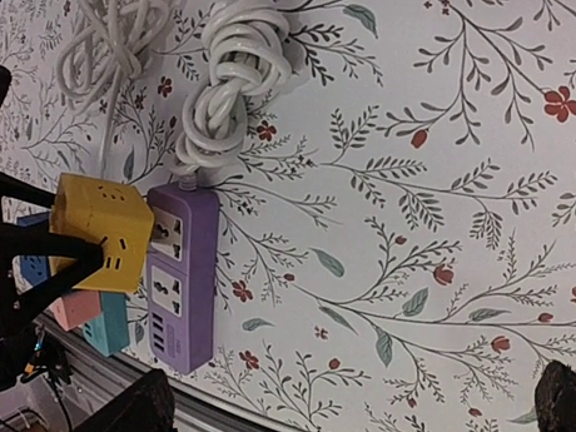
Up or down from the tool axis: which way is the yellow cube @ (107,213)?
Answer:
down
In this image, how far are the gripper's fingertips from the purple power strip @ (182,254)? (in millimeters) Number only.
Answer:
229
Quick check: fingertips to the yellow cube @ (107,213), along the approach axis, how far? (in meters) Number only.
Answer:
0.135
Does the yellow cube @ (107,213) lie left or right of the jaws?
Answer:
left
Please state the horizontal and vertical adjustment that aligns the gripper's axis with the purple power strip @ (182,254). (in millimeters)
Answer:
120 to the left, then 84 down
